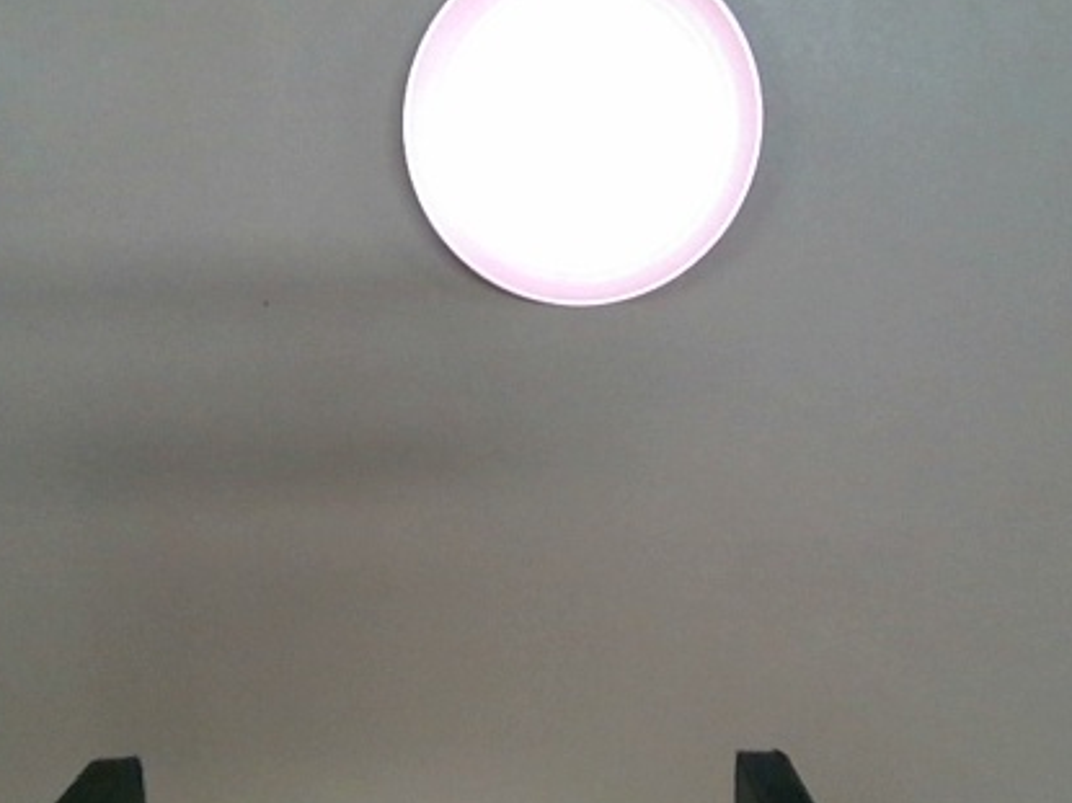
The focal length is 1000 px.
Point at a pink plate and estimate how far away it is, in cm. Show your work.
Pixel: (585, 117)
Endpoints: (404, 120), (760, 120)
Span in pixels = 760 - 404 = 356 px
True span ~ 19.7 cm
Depth = focal length * true span / span in pixels = 1000 * 19.7 / 356 = 55.3 cm
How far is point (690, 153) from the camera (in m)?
0.562
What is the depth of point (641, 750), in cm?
67.6
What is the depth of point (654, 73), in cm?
55.3
